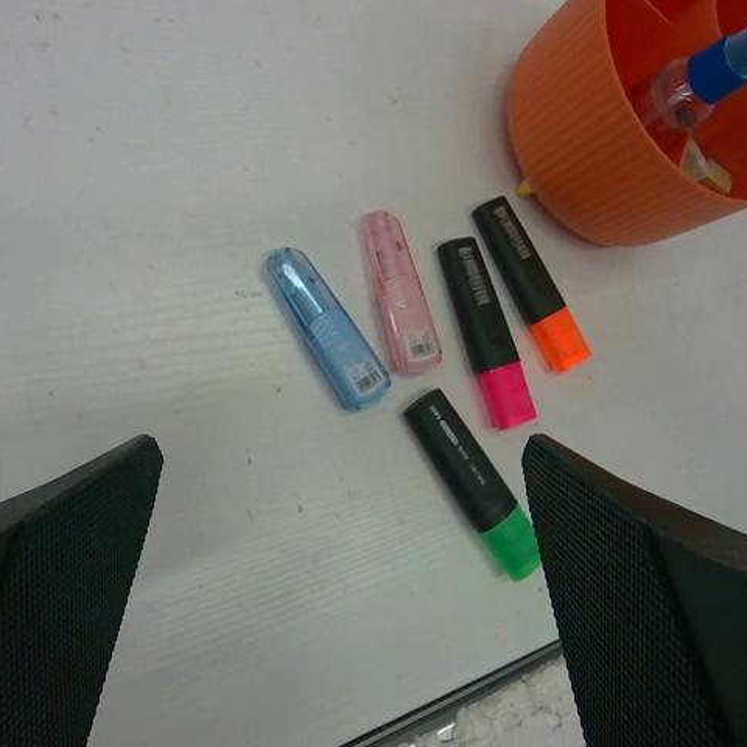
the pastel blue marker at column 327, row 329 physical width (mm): 24
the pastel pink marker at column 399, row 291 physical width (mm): 26
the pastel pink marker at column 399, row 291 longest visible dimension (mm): 85
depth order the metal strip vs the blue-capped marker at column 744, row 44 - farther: metal strip
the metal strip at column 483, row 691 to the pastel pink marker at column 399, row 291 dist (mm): 205
